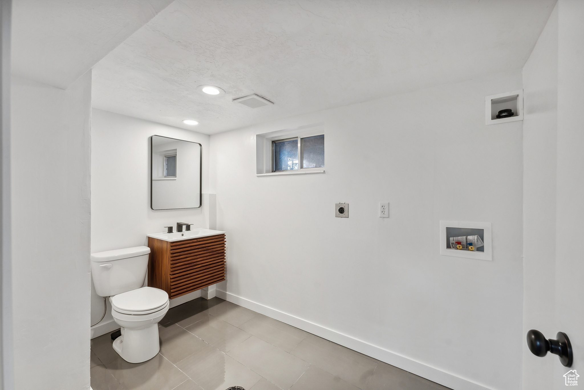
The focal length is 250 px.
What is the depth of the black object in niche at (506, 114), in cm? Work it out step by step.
Endpoints: (495, 116), (514, 113)
Physical size ≈ 11.9 cm
Size in the image = √((514 - 495)² + (116 - 113)²) = 19 px
Distance from the camera = focal length · physical size / size in the image = 250 · 11.9 / 19 = 156.6 cm
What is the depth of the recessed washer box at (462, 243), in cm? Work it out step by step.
Endpoints: (439, 240), (491, 240)
Physical size ≈ 35.5 cm
Size in the image = 491 - 439 = 52 px
Distance from the camera = focal length · physical size / size in the image = 250 · 35.5 / 52 = 170.7 cm
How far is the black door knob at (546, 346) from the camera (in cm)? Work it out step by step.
Endpoints: (526, 335), (572, 353)
Physical size ≈ 12.8 cm
Size in the image = √((572 - 526)² + (353 - 335)²) = 49 px
Distance from the camera = focal length · physical size / size in the image = 250 · 12.8 / 49 = 65.3 cm
